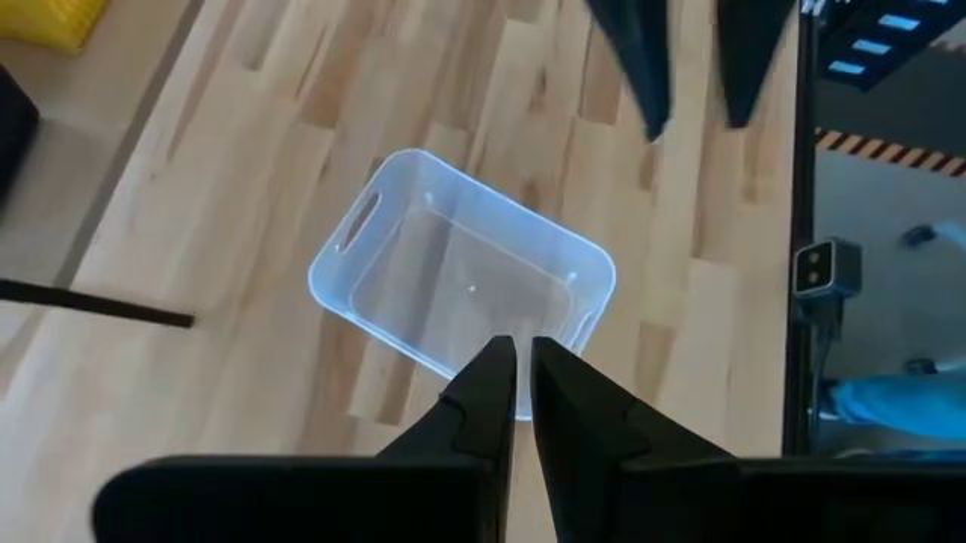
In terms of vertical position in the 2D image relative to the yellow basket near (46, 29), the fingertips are further down.
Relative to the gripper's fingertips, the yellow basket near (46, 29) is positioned 275 mm left, 95 mm up and 226 mm forward.
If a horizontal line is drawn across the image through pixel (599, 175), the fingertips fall below it.
